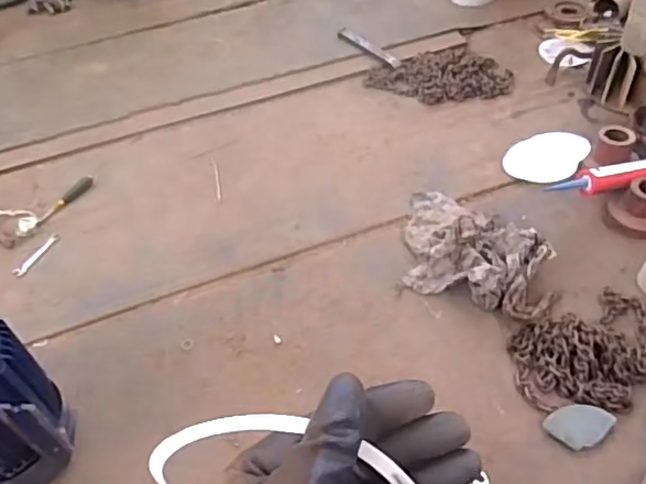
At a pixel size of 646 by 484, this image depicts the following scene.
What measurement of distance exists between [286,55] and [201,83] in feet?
0.82

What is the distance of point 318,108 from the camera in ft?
5.25

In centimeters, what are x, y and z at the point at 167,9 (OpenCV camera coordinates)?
(-49.4, -74.1, 198.6)

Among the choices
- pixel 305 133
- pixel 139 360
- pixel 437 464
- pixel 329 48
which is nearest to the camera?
pixel 437 464

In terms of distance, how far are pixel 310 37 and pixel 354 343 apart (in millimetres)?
1035

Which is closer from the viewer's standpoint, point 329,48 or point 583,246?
point 583,246

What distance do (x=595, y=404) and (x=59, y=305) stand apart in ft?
3.31

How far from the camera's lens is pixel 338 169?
1.42 metres

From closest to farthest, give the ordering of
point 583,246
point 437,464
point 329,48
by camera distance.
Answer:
point 437,464
point 583,246
point 329,48

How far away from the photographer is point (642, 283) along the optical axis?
3.879 ft

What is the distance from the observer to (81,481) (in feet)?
3.32

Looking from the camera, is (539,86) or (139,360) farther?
(539,86)

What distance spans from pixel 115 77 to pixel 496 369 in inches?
50.57

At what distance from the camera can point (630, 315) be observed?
3.752 ft

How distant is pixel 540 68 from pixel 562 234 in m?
0.60

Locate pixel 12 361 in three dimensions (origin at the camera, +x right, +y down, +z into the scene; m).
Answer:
(-0.418, 0.161, 0.842)

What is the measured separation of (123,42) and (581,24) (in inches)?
53.20

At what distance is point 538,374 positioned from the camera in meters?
1.06

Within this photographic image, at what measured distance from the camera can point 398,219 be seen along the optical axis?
1.32 metres

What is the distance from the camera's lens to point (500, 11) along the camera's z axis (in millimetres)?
1916

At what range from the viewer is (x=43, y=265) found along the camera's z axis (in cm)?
130.4

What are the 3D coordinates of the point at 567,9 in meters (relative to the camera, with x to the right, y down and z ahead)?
(0.743, -0.708, 1.888)

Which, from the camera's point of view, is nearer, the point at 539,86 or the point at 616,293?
the point at 616,293
